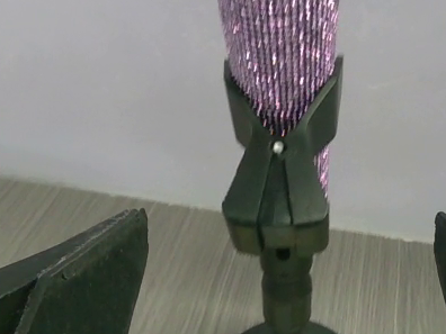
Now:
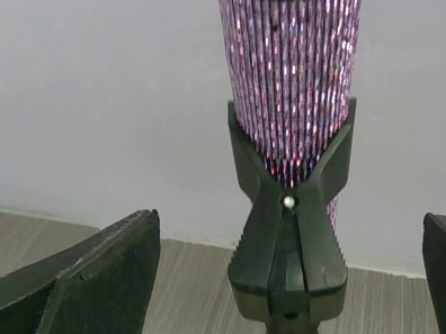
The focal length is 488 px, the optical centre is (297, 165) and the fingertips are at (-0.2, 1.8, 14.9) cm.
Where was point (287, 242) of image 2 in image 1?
[275, 183]
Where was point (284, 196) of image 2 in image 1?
[273, 141]
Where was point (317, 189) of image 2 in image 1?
[304, 137]
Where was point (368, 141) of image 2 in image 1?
[364, 108]
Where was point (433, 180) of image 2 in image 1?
[425, 147]
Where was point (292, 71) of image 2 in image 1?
[278, 25]
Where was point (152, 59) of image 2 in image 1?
[156, 28]
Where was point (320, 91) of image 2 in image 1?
[305, 45]
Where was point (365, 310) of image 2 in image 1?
[363, 270]
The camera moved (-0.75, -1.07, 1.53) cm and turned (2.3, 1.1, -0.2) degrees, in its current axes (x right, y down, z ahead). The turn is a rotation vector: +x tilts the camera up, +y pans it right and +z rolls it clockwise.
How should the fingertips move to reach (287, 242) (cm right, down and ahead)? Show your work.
In image 1: (275, 183)
Lens distortion: small
Corrected for the turn = (275, 183) rotated by (-2.3, -1.1, 0.2) degrees = (265, 203)
Shift in y = 203 - 242 = -39 px
Pixels from centre = 203 - 165 = 38 px
Depth = (focal length * move down - pixels from centre * move ahead) / shift = (488 * (-1.07) - 38 * 1.53) / (-39) = (-522.16 - 58.14) / (-39) = -580.3 / (-39) = 14.9 cm
Right of the camera = (x - centre x) * depth / focal length = (287 - 297) * 14.9 / 488 = -0.3 cm
Down from the camera = (y - centre y) * depth / focal length = (242 - 165) * 14.9 / 488 = 2.4 cm
Offset = (right, down, depth) - fingertips = (-0.3, 2.4, 14.9) - (-0.2, 1.8, 14.9) = (-0.1, 0.6, 0.0) cm
Between the fingers? yes
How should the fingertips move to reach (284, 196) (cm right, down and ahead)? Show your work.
In image 1: (273, 141)
Lens distortion: small
Corrected for the turn = (273, 141) rotated by (-2.3, -1.1, 0.2) degrees = (264, 160)
Shift in y = 160 - 196 = -36 px
Pixels from centre = 160 - 165 = -5 px
Depth = (focal length * move down - pixels from centre * move ahead) / shift = (488 * (-1.07) - (-5) * 1.53) / (-36) = (-522.16 - (-7.65)) / (-36) = -514.51 / (-36) = 14.3 cm
Right of the camera = (x - centre x) * depth / focal length = (284 - 297) * 14.3 / 488 = -0.4 cm
Down from the camera = (y - centre y) * depth / focal length = (196 - 165) * 14.3 / 488 = 0.9 cm
Offset = (right, down, depth) - fingertips = (-0.4, 0.9, 14.3) - (-0.2, 1.8, 14.9) = (-0.2, -0.9, -0.6) cm
Between the fingers? maybe
